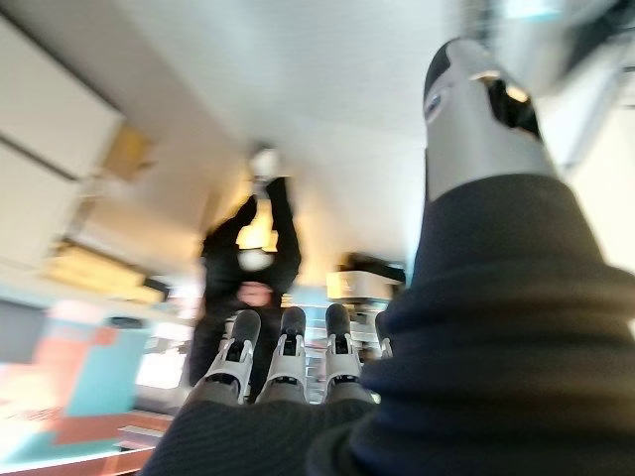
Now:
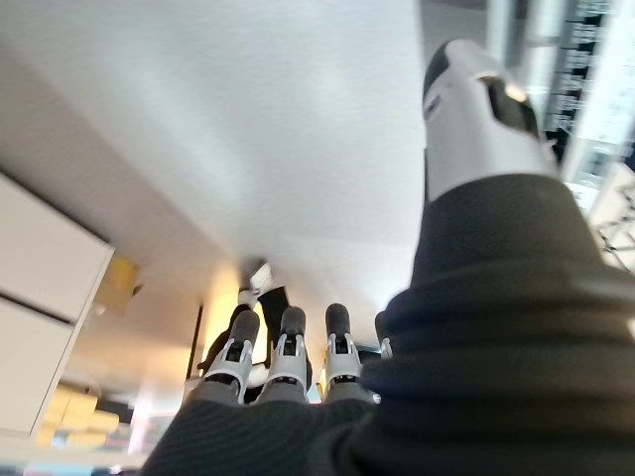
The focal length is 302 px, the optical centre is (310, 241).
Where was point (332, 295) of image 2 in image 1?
[343, 196]
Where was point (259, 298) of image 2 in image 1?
[266, 188]
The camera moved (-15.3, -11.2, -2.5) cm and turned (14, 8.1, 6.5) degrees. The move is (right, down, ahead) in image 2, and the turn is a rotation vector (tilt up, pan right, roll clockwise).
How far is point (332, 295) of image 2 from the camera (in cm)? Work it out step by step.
Match in image 1: (343, 196)
Lens distortion: small
Corrected for the turn = (343, 196) rotated by (-14, -8.1, -6.5) degrees = (299, 269)
Disparity in x = 299 - 332 = -33 px
Pixels from centre = 299 - 310 = -11 px
Depth = (focal length · move right - pixels from centre · move ahead) / disparity = (302 · (-15.3) - (-11) · (-2.5)) / (-33) = (-4620.6 - 27.5) / (-33) = -4648.1 / (-33) = 140.9 cm
